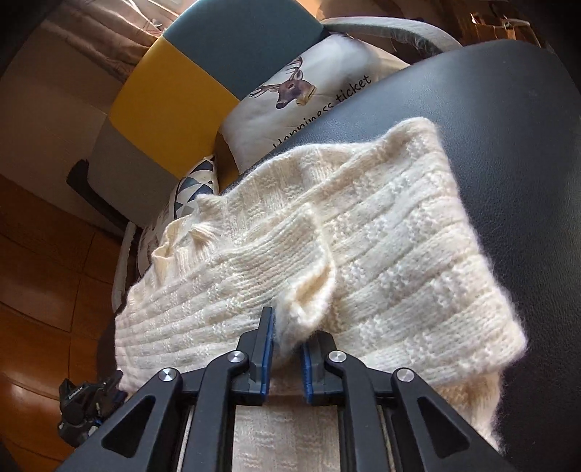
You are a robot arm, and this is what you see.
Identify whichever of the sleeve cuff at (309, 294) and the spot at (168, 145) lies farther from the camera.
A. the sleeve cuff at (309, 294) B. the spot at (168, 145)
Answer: B.
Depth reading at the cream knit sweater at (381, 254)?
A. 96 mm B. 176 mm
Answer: A.
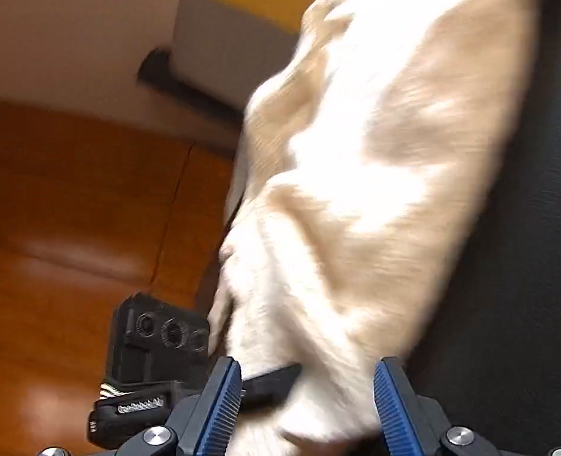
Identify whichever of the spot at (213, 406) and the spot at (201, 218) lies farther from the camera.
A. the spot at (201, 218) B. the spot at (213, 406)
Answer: A.
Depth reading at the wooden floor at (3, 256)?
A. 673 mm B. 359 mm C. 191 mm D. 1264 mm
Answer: D.
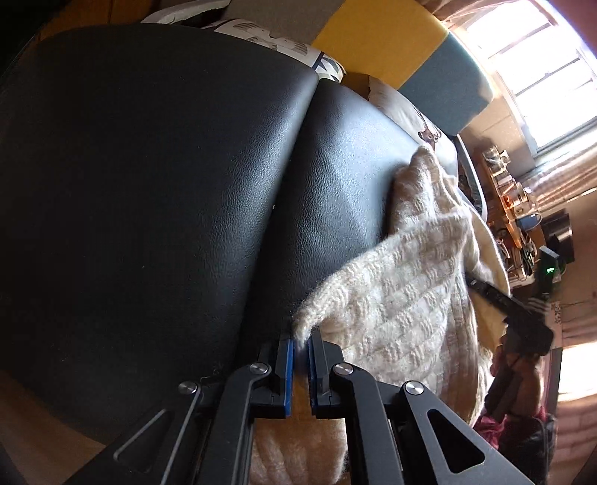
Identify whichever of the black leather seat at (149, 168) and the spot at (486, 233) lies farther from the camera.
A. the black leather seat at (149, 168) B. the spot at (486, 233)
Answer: B.
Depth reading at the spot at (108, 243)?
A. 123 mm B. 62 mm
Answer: A.
